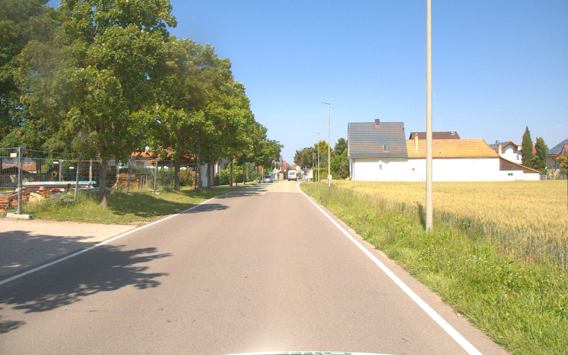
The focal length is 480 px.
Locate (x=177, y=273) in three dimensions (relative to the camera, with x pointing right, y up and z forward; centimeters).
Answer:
(-174, -147, 744)

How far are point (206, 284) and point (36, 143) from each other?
37.7 metres

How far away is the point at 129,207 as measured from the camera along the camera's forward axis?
64.2 feet

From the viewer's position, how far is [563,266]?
6775mm

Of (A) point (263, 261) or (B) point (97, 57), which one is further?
(B) point (97, 57)

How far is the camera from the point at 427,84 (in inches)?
451

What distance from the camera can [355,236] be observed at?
11813 millimetres

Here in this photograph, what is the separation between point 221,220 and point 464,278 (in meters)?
10.7

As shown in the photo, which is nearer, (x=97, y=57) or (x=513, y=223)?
(x=513, y=223)

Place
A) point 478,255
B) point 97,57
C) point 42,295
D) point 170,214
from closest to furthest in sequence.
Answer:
point 42,295 < point 478,255 < point 97,57 < point 170,214

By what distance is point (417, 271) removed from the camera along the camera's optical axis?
24.0ft

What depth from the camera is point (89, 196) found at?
63.7 feet

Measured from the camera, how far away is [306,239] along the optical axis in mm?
11177

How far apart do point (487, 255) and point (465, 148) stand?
249ft

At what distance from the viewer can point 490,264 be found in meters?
6.61

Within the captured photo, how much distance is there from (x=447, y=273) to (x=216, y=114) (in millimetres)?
23135

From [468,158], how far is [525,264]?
248ft

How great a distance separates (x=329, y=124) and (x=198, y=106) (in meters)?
18.8

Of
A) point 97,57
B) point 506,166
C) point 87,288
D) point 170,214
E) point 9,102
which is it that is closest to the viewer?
point 87,288

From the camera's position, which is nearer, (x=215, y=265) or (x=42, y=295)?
(x=42, y=295)

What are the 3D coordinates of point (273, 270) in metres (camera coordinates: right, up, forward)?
(-0.24, -1.46, 7.60)

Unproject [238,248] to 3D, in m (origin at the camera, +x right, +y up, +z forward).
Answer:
(-1.03, -1.46, 9.87)

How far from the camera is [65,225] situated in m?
13.5
